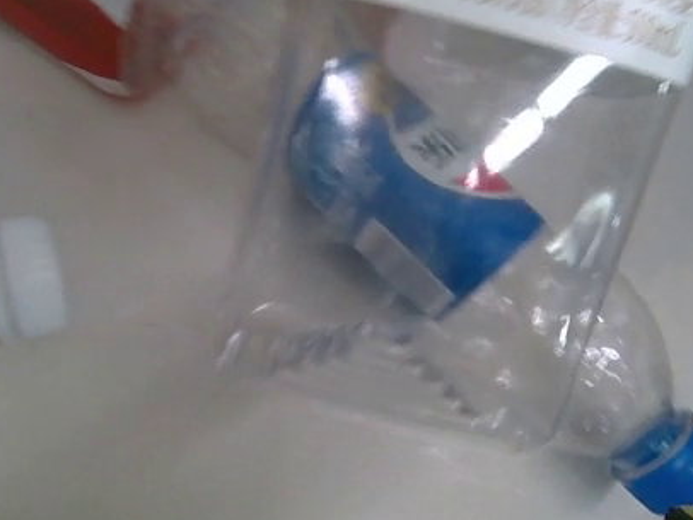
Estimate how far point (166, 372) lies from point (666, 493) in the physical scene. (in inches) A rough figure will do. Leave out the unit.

6

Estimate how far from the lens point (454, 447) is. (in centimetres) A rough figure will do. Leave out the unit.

22

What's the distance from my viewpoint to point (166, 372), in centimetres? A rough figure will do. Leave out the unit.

21

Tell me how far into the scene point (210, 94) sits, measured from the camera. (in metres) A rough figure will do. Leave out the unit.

0.26

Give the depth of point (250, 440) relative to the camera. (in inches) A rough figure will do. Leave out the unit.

8

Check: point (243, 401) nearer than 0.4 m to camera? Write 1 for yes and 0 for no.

1

